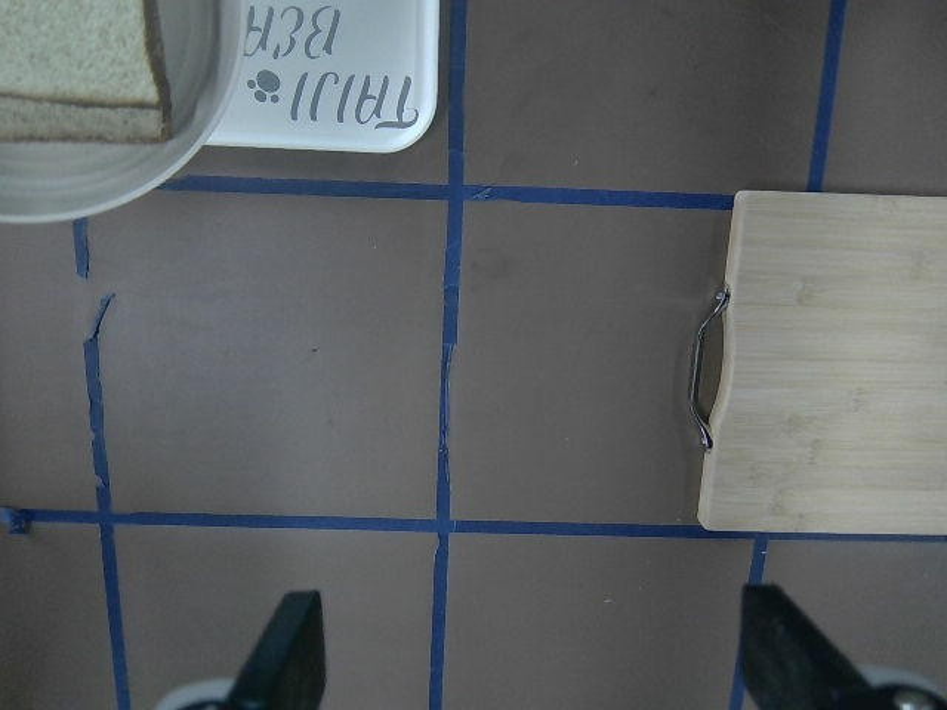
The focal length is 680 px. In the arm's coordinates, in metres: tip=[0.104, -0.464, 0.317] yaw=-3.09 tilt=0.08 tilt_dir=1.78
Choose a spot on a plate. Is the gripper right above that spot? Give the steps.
Plate: at (51, 181)
Where the gripper would land: (489, 359)
Gap right in the picture ≈ -0.211 m
Gap up in the picture ≈ 0.114 m
Picture right, in the arm's axes = (cos(yaw), sin(yaw)) = (cos(-3.09), sin(-3.09)) = (-0.999, -0.052)
Picture up, in the arm's axes = (-sin(yaw), cos(yaw)) = (0.052, -0.999)
Move = gap right × picture right + gap up × picture up = -0.211 × (-0.999, -0.052) + 0.114 × (0.052, -0.999) = (0.217, -0.103) m
Goal = tip + move = (0.104, -0.464) + (0.217, -0.103) = (0.321, -0.567) m
Distance to move = √(0.217² + (-0.103)²) = 0.240 m
Lined up (within 0.02 m)? 0.240 ≥ 0.02, so no
